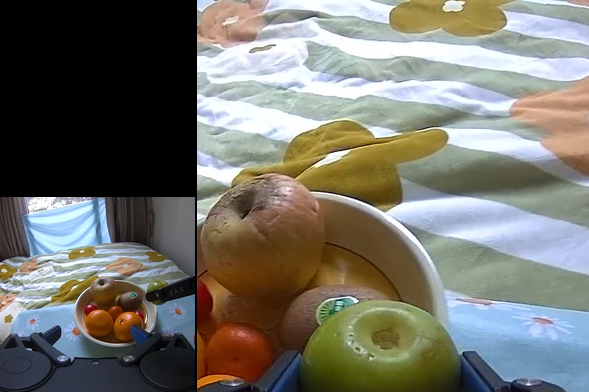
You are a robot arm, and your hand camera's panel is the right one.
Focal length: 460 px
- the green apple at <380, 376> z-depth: 112 mm.
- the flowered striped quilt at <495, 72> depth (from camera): 784 mm.
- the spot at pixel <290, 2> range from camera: 1079 mm.
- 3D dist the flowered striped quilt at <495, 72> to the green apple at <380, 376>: 745 mm.
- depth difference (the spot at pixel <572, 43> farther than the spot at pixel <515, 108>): 120 mm.
